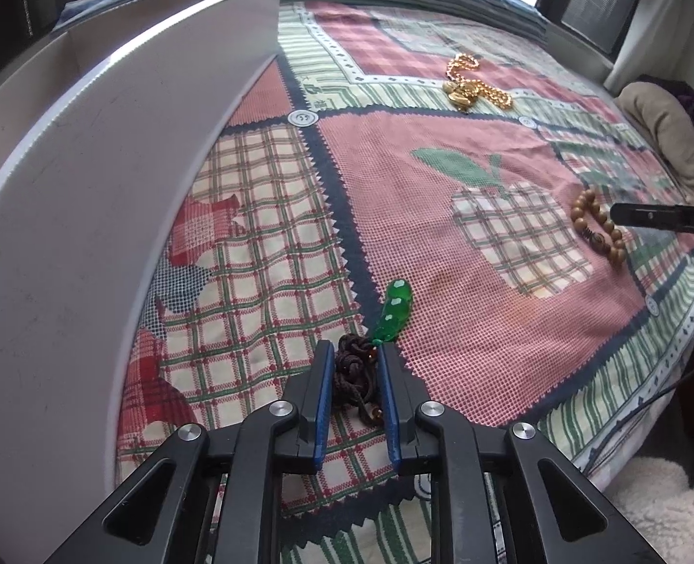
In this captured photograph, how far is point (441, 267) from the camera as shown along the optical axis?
0.152 metres

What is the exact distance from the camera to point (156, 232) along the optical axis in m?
0.132

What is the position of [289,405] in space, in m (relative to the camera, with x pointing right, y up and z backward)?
(-0.016, -0.035, -0.079)

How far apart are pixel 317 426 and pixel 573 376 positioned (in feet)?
0.466

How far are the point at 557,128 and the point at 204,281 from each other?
1.328 ft

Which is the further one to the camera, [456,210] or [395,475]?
[456,210]

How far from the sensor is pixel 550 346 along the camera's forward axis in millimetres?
129

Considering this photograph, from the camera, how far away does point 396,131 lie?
0.204 metres

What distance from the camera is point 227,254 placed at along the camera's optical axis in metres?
0.141

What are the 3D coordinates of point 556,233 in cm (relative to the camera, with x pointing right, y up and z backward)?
(15.5, 3.5, -18.1)

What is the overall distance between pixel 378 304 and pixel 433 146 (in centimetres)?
13.8

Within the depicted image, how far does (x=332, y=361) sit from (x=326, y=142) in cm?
14.6

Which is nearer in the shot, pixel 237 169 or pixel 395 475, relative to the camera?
pixel 395 475

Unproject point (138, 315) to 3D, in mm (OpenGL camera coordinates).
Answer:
(-101, -17, -120)

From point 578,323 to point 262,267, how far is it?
0.179 meters

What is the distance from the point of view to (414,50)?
310 millimetres

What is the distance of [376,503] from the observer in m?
0.090

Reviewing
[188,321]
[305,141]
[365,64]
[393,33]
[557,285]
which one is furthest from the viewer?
[393,33]

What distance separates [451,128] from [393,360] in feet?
0.680

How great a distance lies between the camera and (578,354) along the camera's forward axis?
131mm

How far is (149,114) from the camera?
9.8cm

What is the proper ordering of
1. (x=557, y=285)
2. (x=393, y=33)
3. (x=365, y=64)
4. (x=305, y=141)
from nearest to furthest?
(x=557, y=285) → (x=305, y=141) → (x=365, y=64) → (x=393, y=33)

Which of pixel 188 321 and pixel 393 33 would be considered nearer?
pixel 188 321
